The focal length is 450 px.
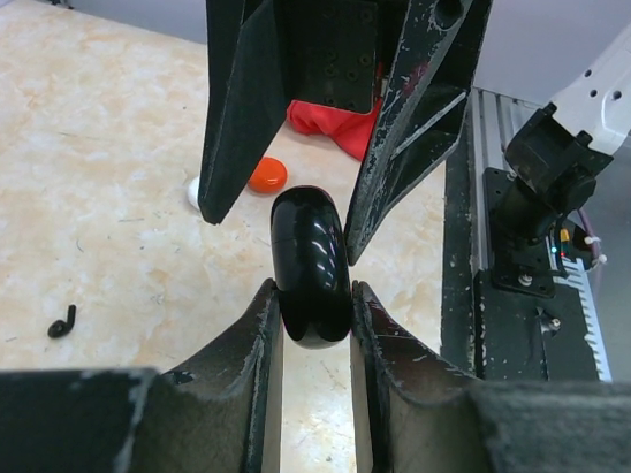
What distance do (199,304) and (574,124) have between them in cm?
38.3

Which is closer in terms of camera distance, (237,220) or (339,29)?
(339,29)

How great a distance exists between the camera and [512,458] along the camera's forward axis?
0.117 feet

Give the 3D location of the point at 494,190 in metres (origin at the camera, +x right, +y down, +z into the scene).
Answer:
(0.229, -0.059, 0.573)

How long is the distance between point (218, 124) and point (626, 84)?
38.7 centimetres

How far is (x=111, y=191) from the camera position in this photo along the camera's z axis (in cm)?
48.3

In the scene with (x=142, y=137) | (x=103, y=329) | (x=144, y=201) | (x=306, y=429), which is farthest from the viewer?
(x=142, y=137)

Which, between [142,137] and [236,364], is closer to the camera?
[236,364]

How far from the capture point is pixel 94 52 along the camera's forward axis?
646 millimetres

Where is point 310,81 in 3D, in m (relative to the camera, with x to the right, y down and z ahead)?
(-0.002, -0.067, 0.193)

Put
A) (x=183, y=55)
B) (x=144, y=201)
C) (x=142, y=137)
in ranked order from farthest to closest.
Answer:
(x=183, y=55)
(x=142, y=137)
(x=144, y=201)

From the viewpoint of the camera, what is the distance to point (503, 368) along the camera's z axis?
41.8 cm

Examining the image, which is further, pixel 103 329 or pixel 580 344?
pixel 580 344

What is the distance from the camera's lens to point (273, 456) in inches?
4.15

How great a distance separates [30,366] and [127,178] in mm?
221

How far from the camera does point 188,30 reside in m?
0.771

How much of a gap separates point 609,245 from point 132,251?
1.819ft

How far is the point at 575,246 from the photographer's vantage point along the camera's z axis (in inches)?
21.20

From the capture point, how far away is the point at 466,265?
520 millimetres

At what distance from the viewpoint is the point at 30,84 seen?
0.576 meters

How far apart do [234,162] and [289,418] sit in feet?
0.865

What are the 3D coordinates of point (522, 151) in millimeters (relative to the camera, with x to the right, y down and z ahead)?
(210, -87, 454)

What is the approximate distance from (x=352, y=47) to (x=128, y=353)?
31.4 cm
